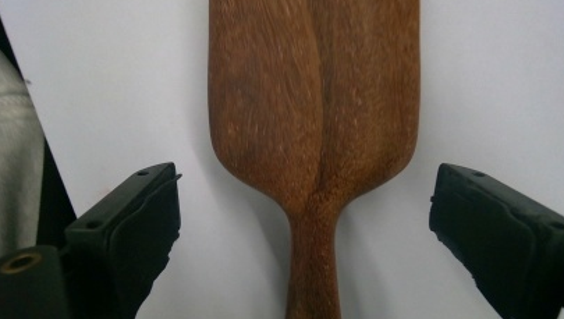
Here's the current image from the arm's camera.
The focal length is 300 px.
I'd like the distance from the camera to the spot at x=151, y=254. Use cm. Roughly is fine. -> 8
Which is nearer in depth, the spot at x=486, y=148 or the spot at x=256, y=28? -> spot at x=256, y=28
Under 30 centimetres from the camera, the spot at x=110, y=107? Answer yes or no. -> yes
